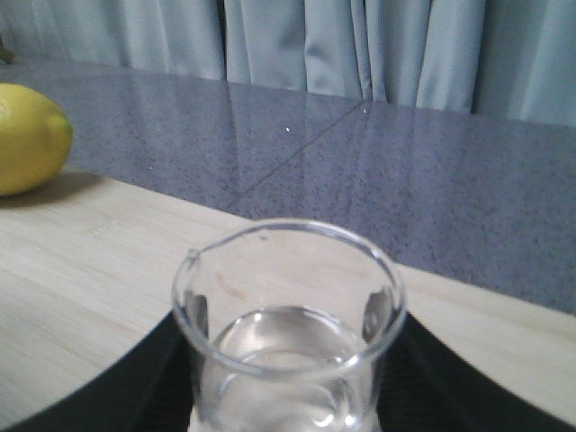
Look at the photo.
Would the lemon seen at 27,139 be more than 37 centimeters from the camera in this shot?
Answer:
No.
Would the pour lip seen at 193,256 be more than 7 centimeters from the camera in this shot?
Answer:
Yes.
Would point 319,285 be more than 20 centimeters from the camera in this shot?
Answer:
No.
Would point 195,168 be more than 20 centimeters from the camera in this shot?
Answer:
Yes.
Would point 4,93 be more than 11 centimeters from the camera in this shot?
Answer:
Yes.
